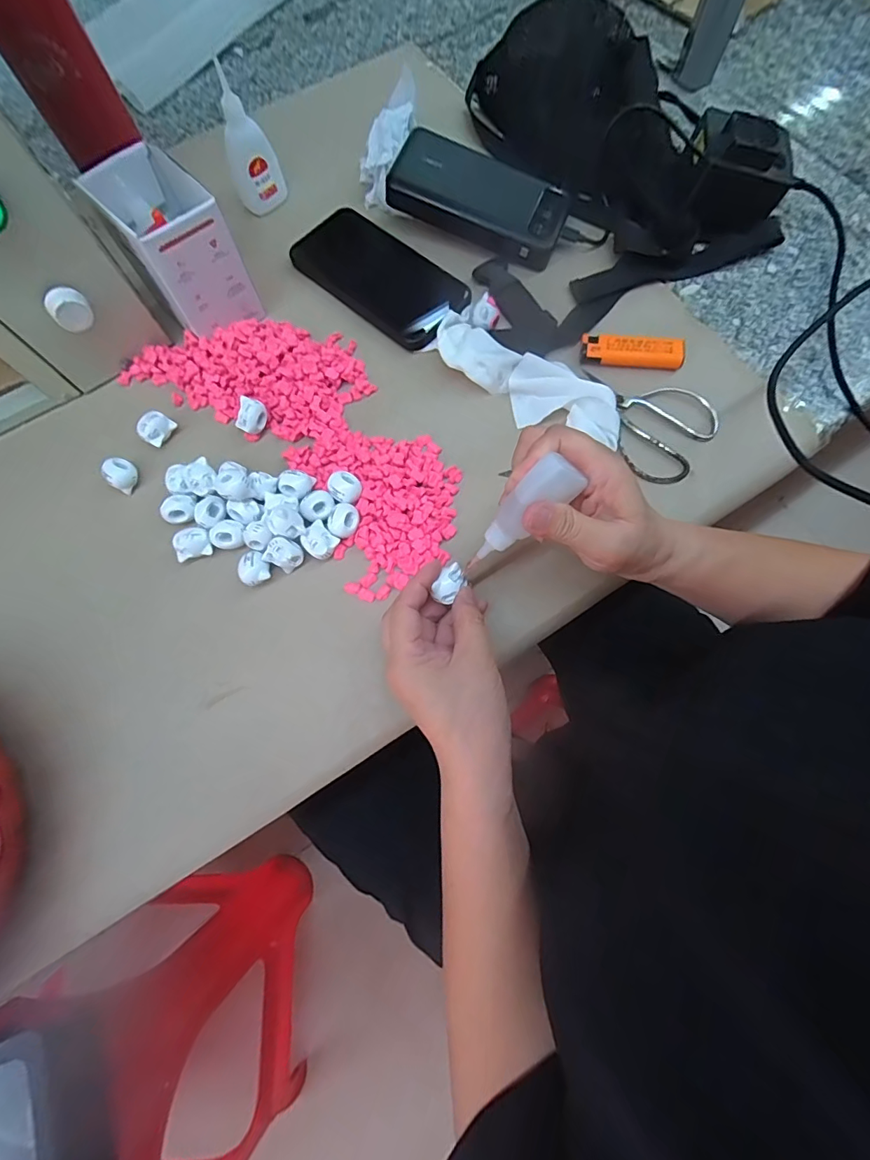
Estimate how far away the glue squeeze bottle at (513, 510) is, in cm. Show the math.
Opposite edges: (466, 572), (573, 465)
Actual size ≈ 8.8 cm
Apparent size = √((573 - 466)² + (572 - 465)²) = 151 px
Focal length ≈ 460 px
Distance = focal length · actual size / apparent size = 460 · 8.8 / 151 = 26.8 cm
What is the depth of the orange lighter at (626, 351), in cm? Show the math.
Opposite edges: (581, 349), (685, 355)
Actual size ≈ 8.5 cm
Apparent size = √((685 - 581)² + (355 - 349)²) = 104 px
Distance = focal length · actual size / apparent size = 460 · 8.5 / 104 = 37.6 cm
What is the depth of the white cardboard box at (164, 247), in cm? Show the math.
Opposite edges: (122, 150), (241, 320)
Actual size ≈ 16.6 cm
Apparent size = √((241 - 122)² + (320 - 150)²) = 208 px
Distance = focal length · actual size / apparent size = 460 · 16.6 / 208 = 36.7 cm
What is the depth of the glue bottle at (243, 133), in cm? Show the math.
Opposite edges: (215, 56), (270, 213)
Actual size ≈ 14.9 cm
Apparent size = √((270 - 215)² + (213 - 56)²) = 166 px
Distance = focal length · actual size / apparent size = 460 · 14.9 / 166 = 41.3 cm
